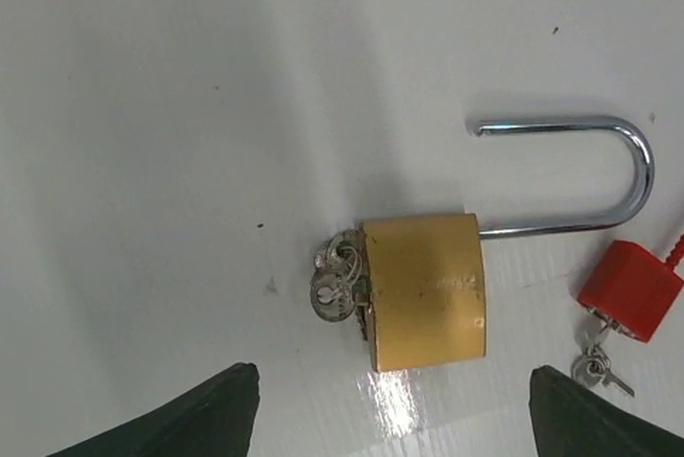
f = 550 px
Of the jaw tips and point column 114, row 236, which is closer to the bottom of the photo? The jaw tips
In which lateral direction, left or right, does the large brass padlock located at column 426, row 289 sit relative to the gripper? Right
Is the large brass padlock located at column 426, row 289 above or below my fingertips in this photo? Above
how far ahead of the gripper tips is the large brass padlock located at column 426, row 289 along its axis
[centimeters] About 5.6 cm
